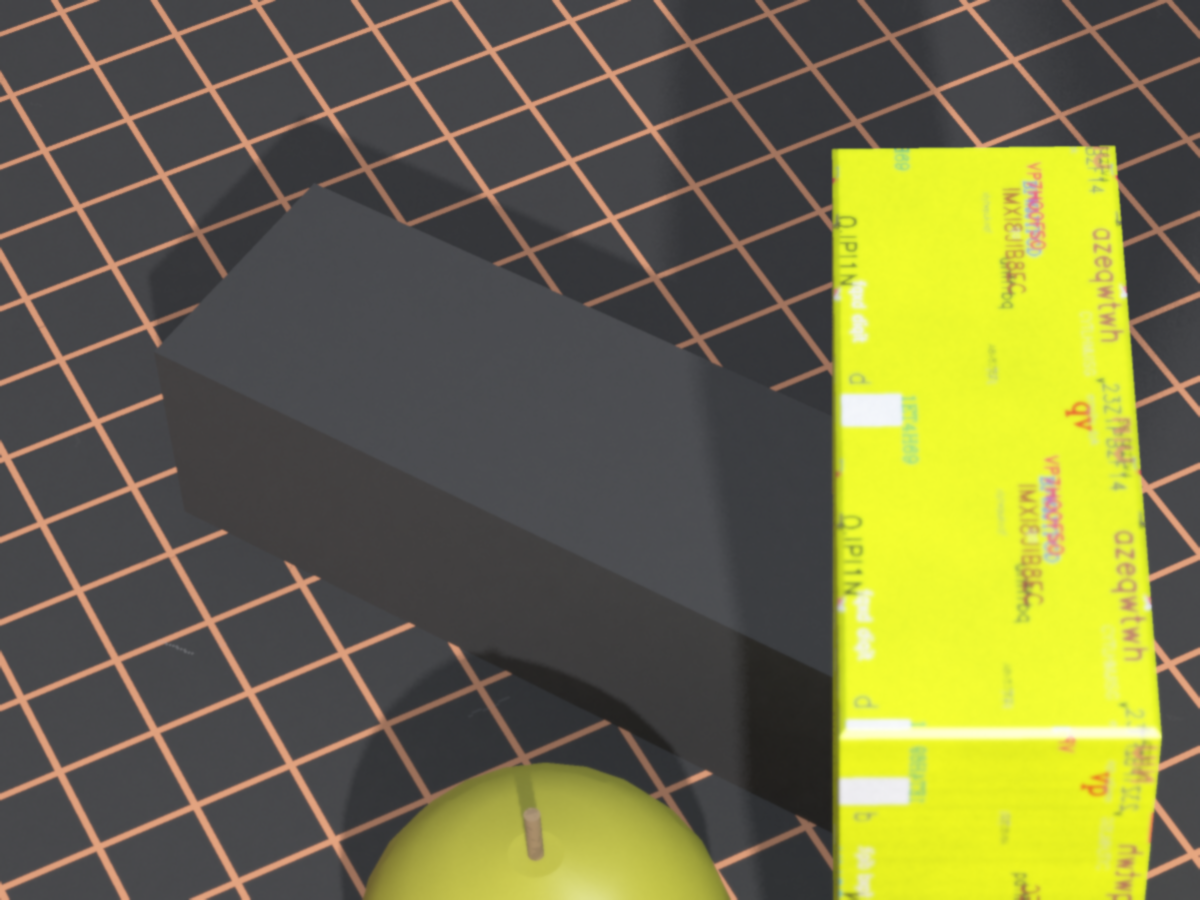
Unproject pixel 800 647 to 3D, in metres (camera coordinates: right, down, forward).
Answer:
(0.032, 0.032, 0.636)

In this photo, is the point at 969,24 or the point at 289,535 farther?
the point at 969,24

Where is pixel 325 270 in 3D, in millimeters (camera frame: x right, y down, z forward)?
(-48, -31, 695)

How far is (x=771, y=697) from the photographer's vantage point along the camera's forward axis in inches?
25.43

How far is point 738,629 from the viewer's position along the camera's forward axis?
63.8 cm

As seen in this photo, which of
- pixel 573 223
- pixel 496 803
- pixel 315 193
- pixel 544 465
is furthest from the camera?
pixel 573 223

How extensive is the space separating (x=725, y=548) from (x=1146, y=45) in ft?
0.615

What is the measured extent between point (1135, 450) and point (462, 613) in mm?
208

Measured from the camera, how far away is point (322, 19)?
800 millimetres

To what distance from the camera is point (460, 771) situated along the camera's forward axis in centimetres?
67.6

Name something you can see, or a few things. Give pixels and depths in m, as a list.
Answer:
- block (523,485): 0.660 m

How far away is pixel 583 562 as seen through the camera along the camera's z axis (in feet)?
2.135

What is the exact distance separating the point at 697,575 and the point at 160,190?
0.575 ft

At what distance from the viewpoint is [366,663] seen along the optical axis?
0.692 metres

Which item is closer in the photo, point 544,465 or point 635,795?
point 635,795

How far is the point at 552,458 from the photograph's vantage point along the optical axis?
0.664 meters

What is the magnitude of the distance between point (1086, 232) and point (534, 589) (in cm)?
16.9

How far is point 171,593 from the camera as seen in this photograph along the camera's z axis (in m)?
0.704
